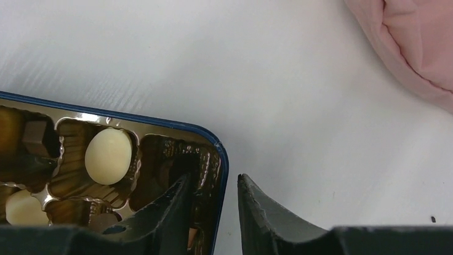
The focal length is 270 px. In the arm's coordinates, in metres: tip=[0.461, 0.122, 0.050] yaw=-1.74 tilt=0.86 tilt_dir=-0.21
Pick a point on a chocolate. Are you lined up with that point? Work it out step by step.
Chocolate: pixel (41, 144)
Going straight down, the gripper lands at: (214, 178)
Error right in the image: about -0.101 m
Error up in the image: about 0.019 m
Image right, in the arm's axes = (cos(yaw), sin(yaw)) = (cos(-1.74), sin(-1.74)) = (-0.168, -0.986)
Image up, in the arm's axes = (-sin(yaw), cos(yaw)) = (0.986, -0.168)
Move = error right * image right + error up * image up = -0.101 * (-0.168, -0.986) + 0.019 * (0.986, -0.168) = (0.036, 0.096) m
Goal = tip + move = (0.461, 0.122) + (0.036, 0.096) = (0.497, 0.218) m
Distance to move = sqrt(0.036^2 + 0.096^2) = 0.103 m
Lined up (within 0.02 m)? 0.103 >= 0.02, so no
